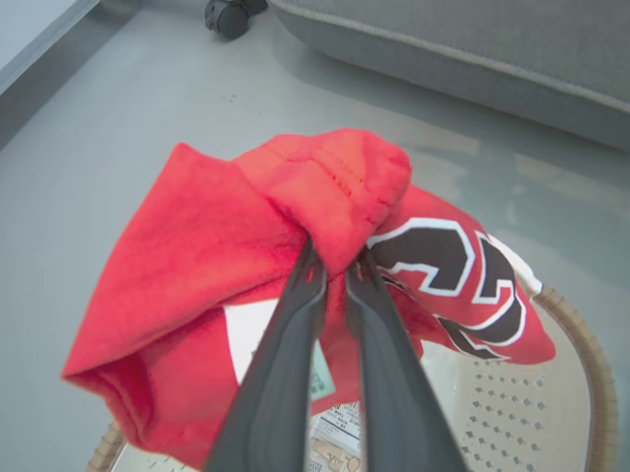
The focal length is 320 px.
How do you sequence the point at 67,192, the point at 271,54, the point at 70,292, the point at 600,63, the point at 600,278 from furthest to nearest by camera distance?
the point at 271,54 → the point at 67,192 → the point at 70,292 → the point at 600,278 → the point at 600,63

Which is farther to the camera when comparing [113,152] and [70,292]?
[113,152]

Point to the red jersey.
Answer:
(181, 261)

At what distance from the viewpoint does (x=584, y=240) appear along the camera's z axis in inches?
13.79

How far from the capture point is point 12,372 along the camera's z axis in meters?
0.354

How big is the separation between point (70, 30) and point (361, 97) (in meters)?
0.447

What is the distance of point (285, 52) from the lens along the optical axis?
0.486 m

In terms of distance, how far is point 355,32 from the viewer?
0.335m

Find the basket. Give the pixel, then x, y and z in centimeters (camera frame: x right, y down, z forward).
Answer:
[598,373], at (15.9, 7.8, 17.2)

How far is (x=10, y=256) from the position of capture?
403 mm

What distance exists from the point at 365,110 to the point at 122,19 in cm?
45.4

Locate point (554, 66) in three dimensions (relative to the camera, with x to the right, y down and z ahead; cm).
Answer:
(21.4, -15.1, 26.9)

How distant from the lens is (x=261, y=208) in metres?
0.102

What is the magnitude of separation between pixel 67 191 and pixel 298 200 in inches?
18.25

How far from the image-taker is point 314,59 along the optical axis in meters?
0.476

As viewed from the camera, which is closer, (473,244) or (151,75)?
(473,244)

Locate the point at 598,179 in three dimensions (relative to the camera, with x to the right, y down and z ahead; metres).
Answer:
(0.348, -0.069, 0.373)

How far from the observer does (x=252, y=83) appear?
1.535ft

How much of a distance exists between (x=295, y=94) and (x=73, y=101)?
34.4 cm
